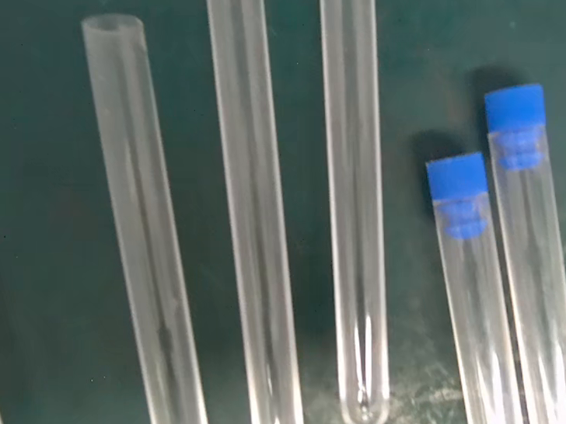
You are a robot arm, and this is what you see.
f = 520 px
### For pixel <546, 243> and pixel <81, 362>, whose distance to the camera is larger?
Pixel <81, 362>.

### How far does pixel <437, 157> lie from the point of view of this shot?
0.14 meters.

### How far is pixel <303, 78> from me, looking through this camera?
0.14 meters.

